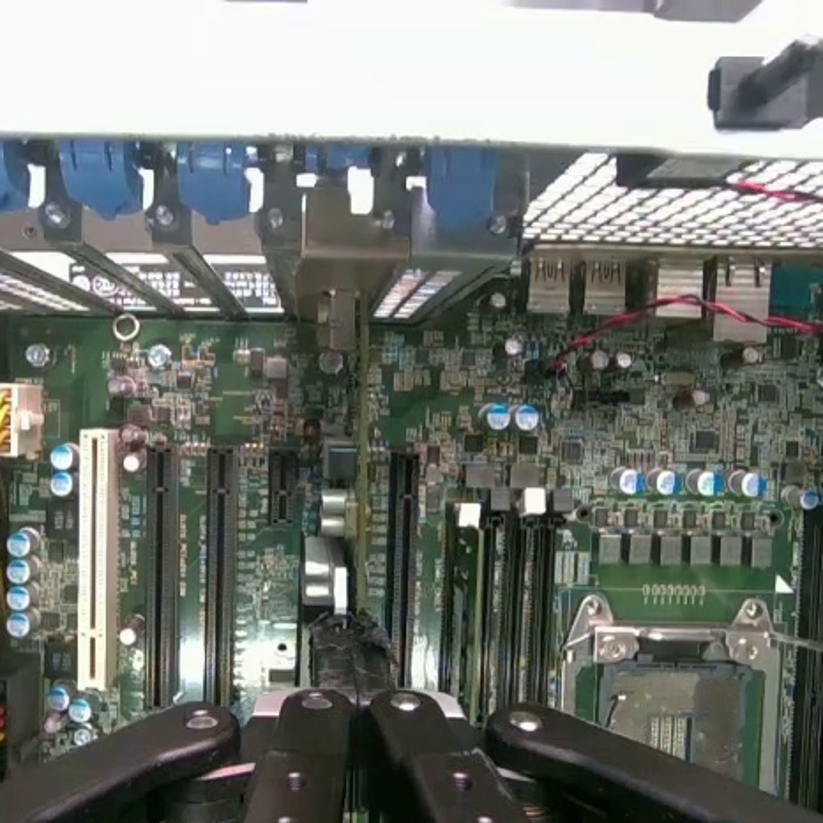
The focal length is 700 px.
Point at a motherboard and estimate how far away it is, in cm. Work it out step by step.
Location: (571, 530)
Edge pixels: (12, 504), (811, 546)
Size in the image = √((811 − 12)² + (546 − 504)²) = 800 px
Actual size ≈ 27.6 cm
Distance = focal length × actual size ÷ size in the image = 700 × 27.6 ÷ 800 = 24.1 cm
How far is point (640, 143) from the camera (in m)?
0.087
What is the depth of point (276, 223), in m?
0.128
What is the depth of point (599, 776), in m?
0.089
